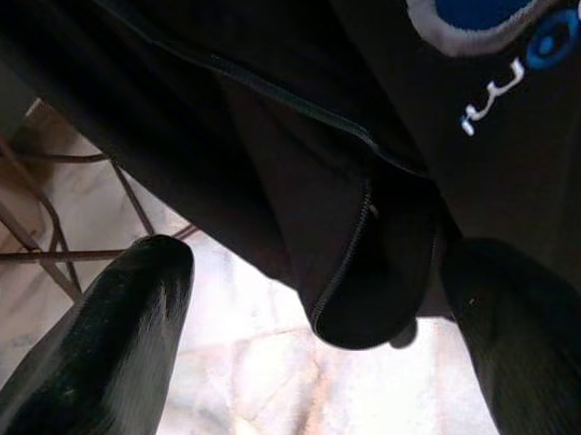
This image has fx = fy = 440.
Depth reading at the surface at (x=506, y=244) in centimetres? Format: JSON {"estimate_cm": 8.7}
How far off is the surface at (x=204, y=372) from whoever took this picture in centimetres? Format: JSON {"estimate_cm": 89.8}
I want the depth gap: how far behind the surface at (x=529, y=417) is the surface at (x=222, y=356) in centimetres? Format: JSON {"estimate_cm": 82.4}
Check whether the distance from the camera to the surface at (x=539, y=396) exceeds 3 cm. Format: JSON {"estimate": true}
distance from camera to the surface at (x=157, y=293) in centimetres? Format: JSON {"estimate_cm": 7.6}
What's the range from the camera to the surface at (x=158, y=340) in centimetres? Format: JSON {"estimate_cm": 7.7}
what is distance between the surface at (x=506, y=244) and the surface at (x=158, y=340)
Use centimetres. Format: JSON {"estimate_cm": 7.0}
